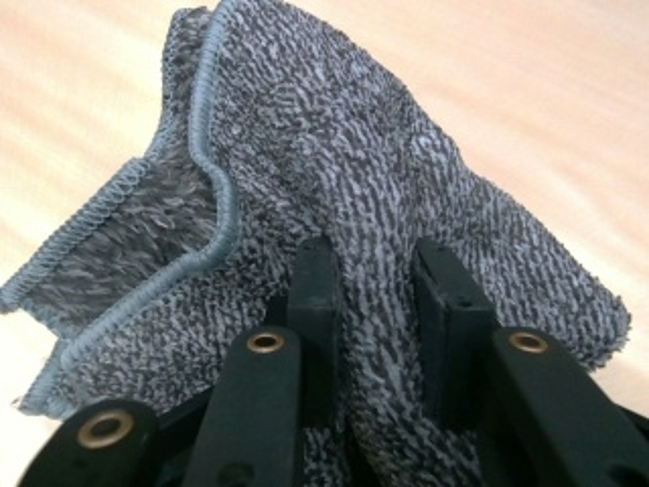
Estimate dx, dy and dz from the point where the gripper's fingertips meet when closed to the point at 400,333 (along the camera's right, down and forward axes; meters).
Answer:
(0.004, 0.011, -0.027)

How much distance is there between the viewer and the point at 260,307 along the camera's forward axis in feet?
0.358

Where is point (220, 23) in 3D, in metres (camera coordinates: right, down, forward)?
(-0.029, -0.061, 0.122)

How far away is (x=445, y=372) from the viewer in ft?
0.248

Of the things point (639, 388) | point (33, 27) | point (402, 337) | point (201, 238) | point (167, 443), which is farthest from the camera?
point (33, 27)

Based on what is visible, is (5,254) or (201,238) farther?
(5,254)

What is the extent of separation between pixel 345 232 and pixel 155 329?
49mm

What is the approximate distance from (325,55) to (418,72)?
10.3cm

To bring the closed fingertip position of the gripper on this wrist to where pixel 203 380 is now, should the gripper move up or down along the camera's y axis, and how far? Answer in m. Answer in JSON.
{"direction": "down", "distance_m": 0.024}

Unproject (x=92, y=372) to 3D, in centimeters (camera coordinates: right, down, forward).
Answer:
(-5.0, 2.8, 9.6)

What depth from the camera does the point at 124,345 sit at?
0.322ft

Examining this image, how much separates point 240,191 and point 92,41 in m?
0.152

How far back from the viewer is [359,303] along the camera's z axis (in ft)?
0.288

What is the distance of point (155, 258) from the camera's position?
11.0cm

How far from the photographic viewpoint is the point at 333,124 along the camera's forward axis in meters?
0.106

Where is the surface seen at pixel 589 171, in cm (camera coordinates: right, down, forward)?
(11.5, -3.1, 18.8)

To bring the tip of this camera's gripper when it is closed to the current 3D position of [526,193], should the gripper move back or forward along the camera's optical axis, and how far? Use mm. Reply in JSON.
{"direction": "forward", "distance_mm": 70}

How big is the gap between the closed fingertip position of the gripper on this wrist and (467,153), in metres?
0.103

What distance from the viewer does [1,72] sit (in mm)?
197

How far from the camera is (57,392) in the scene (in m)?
0.098

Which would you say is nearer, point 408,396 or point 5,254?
point 408,396

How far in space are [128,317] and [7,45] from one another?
182mm

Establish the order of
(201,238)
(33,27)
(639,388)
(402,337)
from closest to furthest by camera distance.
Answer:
(402,337) → (201,238) → (639,388) → (33,27)

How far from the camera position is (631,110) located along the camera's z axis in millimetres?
204

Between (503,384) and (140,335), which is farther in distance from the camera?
(140,335)

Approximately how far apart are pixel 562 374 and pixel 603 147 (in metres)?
0.172

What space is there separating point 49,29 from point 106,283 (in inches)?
6.62
